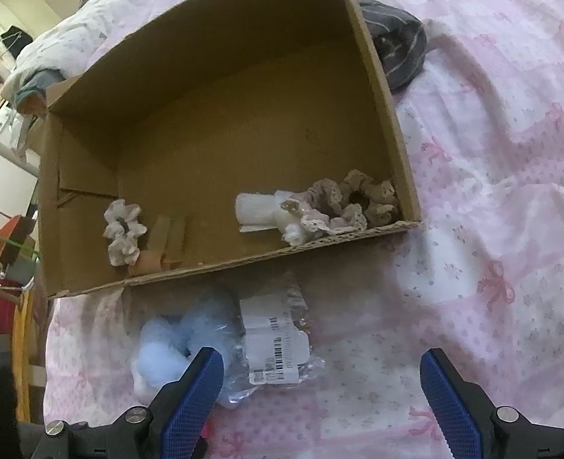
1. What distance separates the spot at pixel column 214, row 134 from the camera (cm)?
26.5 centimetres
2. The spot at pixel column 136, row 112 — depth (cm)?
28.8 centimetres
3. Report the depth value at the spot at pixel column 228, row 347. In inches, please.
6.8 inches
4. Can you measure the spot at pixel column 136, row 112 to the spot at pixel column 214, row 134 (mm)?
107 millimetres
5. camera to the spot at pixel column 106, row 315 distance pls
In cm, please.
26.5 centimetres
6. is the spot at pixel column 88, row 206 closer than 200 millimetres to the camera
no
